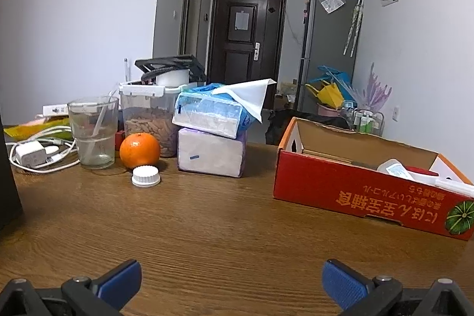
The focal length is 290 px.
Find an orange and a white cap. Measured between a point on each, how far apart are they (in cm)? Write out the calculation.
Orange: pixel (139, 148), depth ≈ 40.9 cm
White cap: pixel (146, 176), depth ≈ 38.4 cm
Gap across the image ≈ 4.7 cm
Depth gap = 40.9 − 38.4 = 2.5 cm
Straight-line distance = √(gap across the image² + depth gap²) = √(4.7² + 2.5²) = 5.3 cm
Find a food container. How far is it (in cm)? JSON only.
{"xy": [148, 106], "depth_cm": 44.5}
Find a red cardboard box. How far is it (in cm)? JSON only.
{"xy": [325, 167], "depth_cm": 34.6}
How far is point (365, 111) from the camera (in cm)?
181.1
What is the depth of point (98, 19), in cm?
221.4
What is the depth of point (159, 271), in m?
0.249
